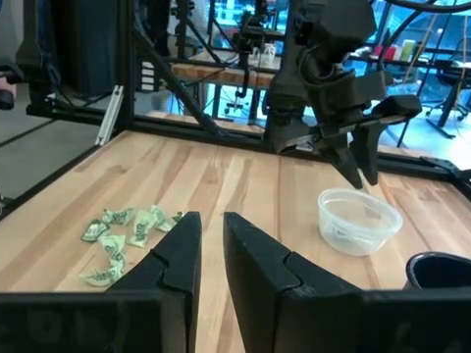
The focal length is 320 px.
Operator: How far in front of the tool tip does the black mug sit along the gripper's axis, ignoring sideways offset? Report lengths in centimetres.
Robot: roughly 14.7 centimetres
Operator: If I wanted my jaws lined up with the black mug, how far would I slide sideways? Report lengths in centimetres.
Robot: right 22.0 centimetres
Operator: quick one: wrist camera frame, up or down for the fingers to point at the black mug
Robot: down
